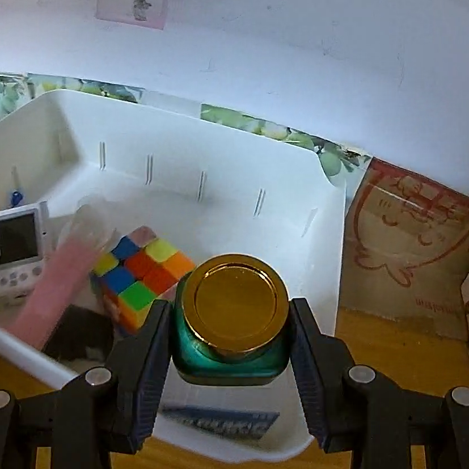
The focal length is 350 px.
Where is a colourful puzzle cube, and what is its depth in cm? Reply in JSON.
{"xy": [142, 271], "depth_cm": 21.9}
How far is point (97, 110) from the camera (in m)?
0.331
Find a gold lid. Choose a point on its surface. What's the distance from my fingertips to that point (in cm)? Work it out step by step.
Where the fingertips would meet: pixel (234, 315), depth ≈ 12.9 cm
Gold lid: pixel (233, 297), depth ≈ 9.8 cm
Ahead = object depth - fingertip depth = 9.8 - 12.9 = -3.1 cm
Right of the fingertips ≈ -0.1 cm
Down from the fingertips ≈ -1.4 cm
Distance = √(ahead² + right² + down²) = √((-3.1)² + (-0.1)² + (-1.4)²) = 3.4 cm
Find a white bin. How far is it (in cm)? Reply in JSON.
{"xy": [218, 189], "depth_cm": 34.9}
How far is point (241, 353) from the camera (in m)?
0.091
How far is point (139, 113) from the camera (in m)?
0.321
